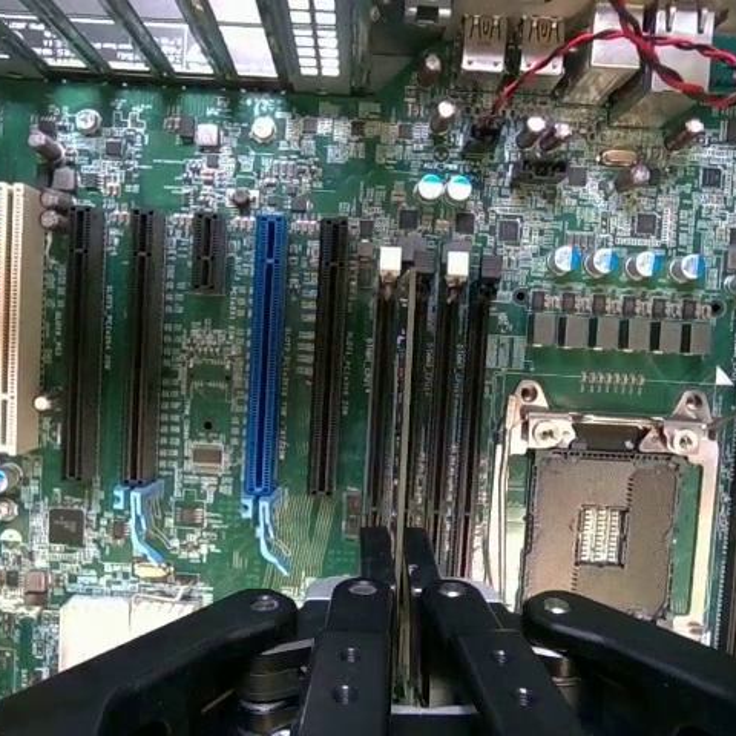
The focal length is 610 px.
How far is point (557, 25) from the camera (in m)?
0.181
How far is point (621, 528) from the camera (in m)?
0.204
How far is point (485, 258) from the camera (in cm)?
18.4
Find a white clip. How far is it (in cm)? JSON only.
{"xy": [391, 256], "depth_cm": 18.4}
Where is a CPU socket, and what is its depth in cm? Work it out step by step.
Pixel: (609, 522)
Edges: (527, 504), (713, 515)
Size in the image = √((713 − 527)² + (515 − 504)²) = 186 px
Actual size ≈ 6.4 cm
Distance = focal length × actual size / size in the image = 610 × 6.4 / 186 = 21.0 cm
